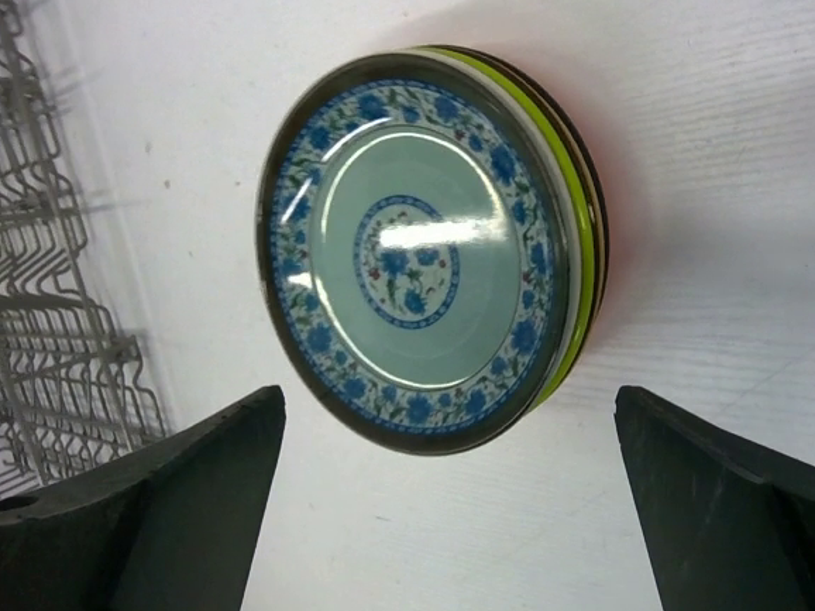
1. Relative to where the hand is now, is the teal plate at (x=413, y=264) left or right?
left
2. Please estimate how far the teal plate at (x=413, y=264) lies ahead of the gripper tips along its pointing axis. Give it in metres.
0.080 m
